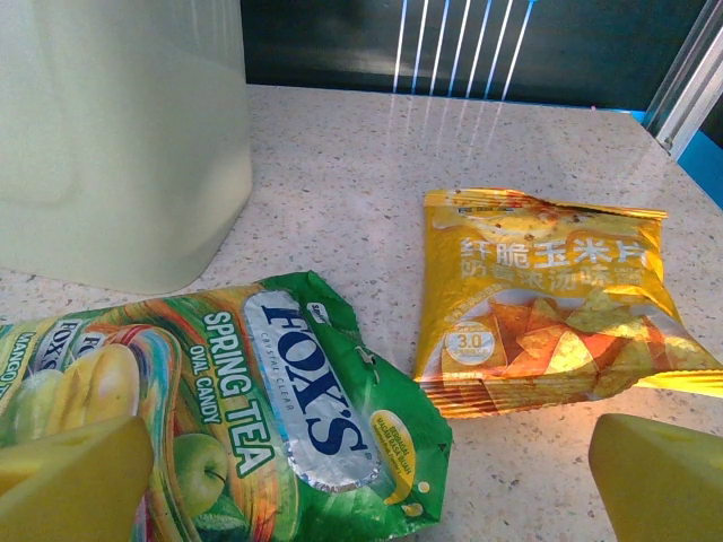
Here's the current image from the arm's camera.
### How far from pixel (279, 340) is pixel (432, 223)? In centimeters, please. Round it. Tell me briefly.
Close to 12 centimeters.

### Which of pixel (199, 525) and pixel (34, 180) is at the greater distance from the camera? Answer in a sentence.
It would be pixel (34, 180).

### Range to pixel (284, 302)? In centimeters, please. Round it. Tell me briefly.
Roughly 20 centimeters from the viewpoint.

### Which lies at the greater depth: pixel (604, 435) or pixel (700, 375)? Answer in a sentence.
Pixel (700, 375) is the more distant one.

### Give me the range from the camera to pixel (432, 223). In centimeters, please. Round it. Tell me briefly.
Roughly 26 centimeters from the viewpoint.

### How much distance lies between pixel (34, 180) and pixel (700, 375), point to point? In centimeters, please. Round it. Tell me briefly.
Best guess: 27 centimeters.

### So how far away from us is pixel (279, 340) in this picture? In centimeters, please. Round it. Tell me briefly.
Approximately 18 centimeters.

